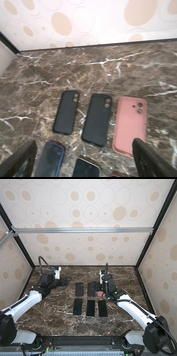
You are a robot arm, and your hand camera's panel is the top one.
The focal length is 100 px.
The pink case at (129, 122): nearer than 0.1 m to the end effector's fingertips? No
